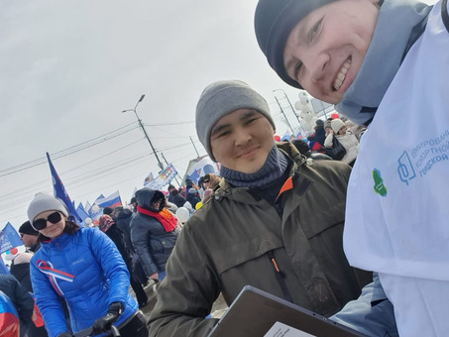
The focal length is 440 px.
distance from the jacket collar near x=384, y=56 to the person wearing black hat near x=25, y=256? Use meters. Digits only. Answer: 3.36
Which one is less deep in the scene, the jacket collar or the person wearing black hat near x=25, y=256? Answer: jacket collar
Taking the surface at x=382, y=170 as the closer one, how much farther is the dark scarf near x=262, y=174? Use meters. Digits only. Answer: 0.46
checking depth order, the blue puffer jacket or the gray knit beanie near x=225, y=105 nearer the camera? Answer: gray knit beanie
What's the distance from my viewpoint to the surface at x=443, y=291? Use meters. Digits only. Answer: 0.80
